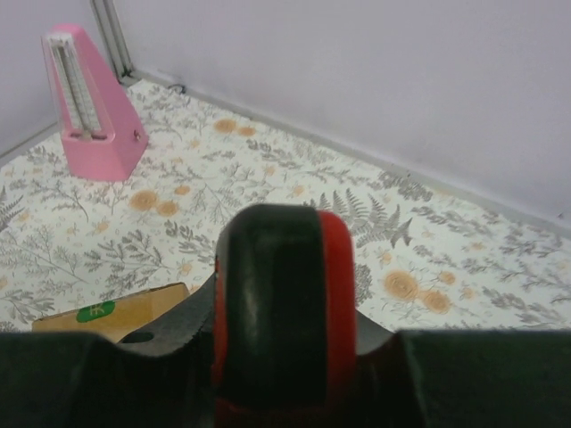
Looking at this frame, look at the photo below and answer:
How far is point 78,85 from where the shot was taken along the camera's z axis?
0.48m

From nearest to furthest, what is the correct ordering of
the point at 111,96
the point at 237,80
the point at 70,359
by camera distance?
the point at 70,359 → the point at 111,96 → the point at 237,80

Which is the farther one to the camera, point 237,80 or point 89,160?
point 237,80

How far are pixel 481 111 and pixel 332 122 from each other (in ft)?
0.72

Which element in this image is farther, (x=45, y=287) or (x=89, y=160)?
(x=89, y=160)

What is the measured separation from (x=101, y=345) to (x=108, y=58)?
88.1cm

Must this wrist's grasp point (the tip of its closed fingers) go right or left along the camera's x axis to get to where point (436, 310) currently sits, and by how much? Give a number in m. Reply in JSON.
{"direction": "right", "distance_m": 0.176}

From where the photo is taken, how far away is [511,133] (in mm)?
499

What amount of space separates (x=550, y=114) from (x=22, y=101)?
80.8 centimetres

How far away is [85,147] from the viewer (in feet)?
1.71

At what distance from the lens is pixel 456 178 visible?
1.911 ft

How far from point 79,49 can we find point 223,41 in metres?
0.25

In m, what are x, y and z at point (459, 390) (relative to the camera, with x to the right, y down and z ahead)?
(0.014, 0.014, 0.032)

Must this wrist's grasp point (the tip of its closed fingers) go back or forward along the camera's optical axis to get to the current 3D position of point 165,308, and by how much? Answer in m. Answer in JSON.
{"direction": "forward", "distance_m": 0.083}

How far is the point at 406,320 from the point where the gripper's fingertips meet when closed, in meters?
0.33

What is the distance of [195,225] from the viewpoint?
50.9 centimetres

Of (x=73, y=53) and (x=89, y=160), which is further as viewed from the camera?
(x=89, y=160)

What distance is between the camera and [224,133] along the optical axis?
642 millimetres

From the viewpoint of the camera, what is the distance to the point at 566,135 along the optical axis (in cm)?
46.7

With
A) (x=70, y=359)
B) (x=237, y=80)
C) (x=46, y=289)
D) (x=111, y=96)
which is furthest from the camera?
(x=237, y=80)

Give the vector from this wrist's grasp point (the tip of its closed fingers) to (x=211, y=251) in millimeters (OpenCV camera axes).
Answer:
(-85, 28, 331)

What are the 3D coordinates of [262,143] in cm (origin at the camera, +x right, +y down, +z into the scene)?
(-3.8, -11.5, 62.7)

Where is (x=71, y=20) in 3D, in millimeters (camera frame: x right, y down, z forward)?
(-389, -352, 680)

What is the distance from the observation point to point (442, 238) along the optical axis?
1.660 feet

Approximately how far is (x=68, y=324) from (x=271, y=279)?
21.8cm

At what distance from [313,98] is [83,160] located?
36.2 centimetres

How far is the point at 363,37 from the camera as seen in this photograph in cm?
51.5
